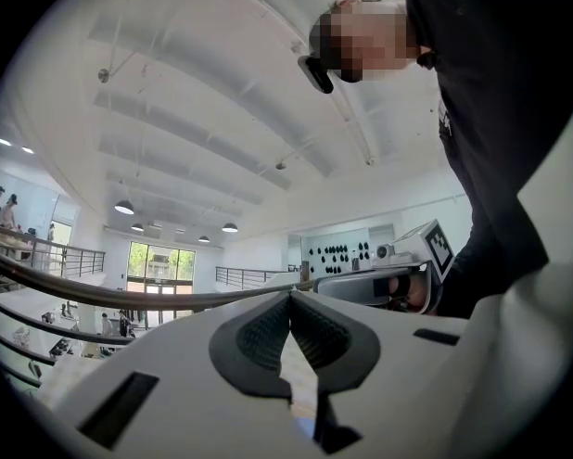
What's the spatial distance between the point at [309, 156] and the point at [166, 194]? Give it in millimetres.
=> 4563 millimetres or so.
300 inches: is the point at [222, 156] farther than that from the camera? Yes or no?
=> No.
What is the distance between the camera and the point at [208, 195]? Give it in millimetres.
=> Somewhere near 4289 millimetres.
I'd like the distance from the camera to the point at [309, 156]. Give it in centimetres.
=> Around 292.8 centimetres.
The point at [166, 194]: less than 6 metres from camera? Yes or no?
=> Yes.
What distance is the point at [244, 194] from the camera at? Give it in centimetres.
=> Looks like 460.5 centimetres.
